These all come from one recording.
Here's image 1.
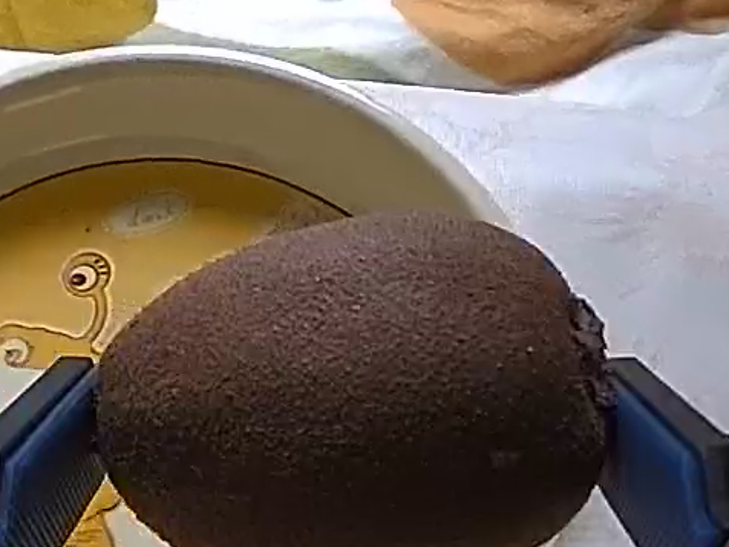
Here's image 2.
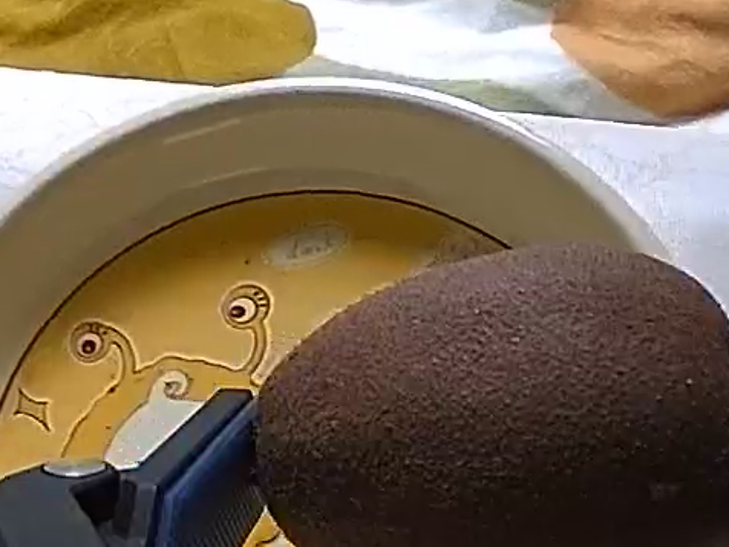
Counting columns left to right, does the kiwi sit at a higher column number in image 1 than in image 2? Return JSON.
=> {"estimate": "no"}
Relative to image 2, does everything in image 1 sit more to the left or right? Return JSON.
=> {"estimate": "left"}
